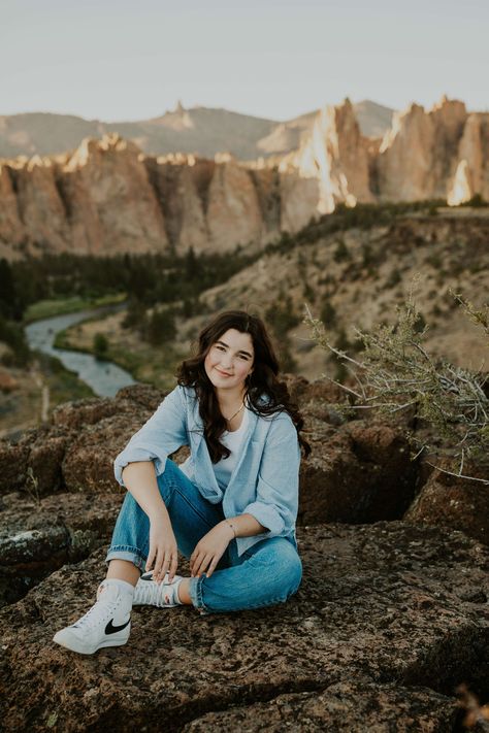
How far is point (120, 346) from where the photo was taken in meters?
25.4

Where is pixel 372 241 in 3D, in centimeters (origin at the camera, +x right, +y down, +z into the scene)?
(478, -464, 2361)

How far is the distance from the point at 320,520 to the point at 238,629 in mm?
1385

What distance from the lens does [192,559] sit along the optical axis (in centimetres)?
234

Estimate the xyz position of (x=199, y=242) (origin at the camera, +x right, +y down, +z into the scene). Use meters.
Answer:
(-4.32, -11.92, 61.12)

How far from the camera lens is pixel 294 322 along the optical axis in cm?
2119

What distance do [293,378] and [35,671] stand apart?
396 cm

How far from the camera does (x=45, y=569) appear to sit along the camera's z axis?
3.24 metres

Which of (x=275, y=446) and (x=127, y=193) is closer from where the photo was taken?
(x=275, y=446)

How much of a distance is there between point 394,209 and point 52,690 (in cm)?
2862

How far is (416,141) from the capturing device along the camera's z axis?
50.5 metres

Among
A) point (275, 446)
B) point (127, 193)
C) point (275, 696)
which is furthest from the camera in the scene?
point (127, 193)

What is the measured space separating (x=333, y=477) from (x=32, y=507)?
5.91 feet

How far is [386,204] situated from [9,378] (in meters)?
20.8

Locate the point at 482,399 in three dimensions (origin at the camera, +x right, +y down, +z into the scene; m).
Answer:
(1.31, 0.18, 3.49)

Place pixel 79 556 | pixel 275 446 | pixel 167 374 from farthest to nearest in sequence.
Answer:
pixel 167 374, pixel 79 556, pixel 275 446

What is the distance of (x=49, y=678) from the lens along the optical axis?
84.6 inches

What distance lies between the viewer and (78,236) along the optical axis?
58781mm

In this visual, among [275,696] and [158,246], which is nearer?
[275,696]

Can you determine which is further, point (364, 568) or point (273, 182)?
point (273, 182)

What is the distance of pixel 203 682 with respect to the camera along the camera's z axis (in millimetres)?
2084

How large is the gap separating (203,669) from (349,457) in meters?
1.99

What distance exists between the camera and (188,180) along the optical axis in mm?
61594
